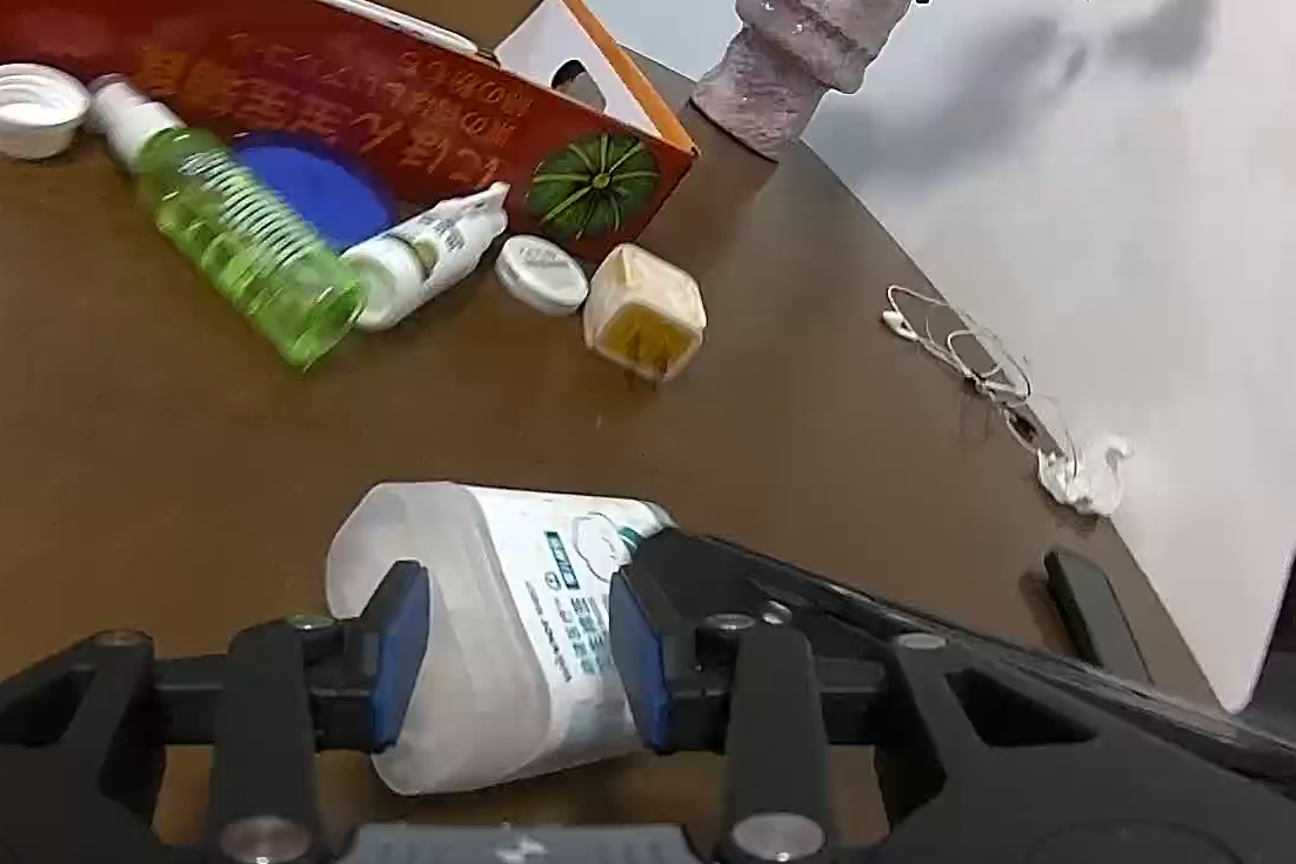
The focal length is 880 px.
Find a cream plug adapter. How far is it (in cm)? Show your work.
Pixel: (640, 316)
Edges: (588, 286), (701, 342)
Apparent span = sqrt((701 - 588)^2 + (342 - 286)^2) = 126 px
Real span: about 5.1 cm
Distance from the camera = focal length * real span / apparent span = 880 * 5.1 / 126 = 35.6 cm
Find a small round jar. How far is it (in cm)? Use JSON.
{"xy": [541, 275], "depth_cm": 35.7}
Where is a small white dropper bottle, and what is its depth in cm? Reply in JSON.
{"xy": [423, 259], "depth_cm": 28.3}
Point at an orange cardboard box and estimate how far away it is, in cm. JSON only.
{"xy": [319, 78], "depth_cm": 30.9}
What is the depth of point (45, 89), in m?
0.259
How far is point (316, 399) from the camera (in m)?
0.252
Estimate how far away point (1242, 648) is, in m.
0.481
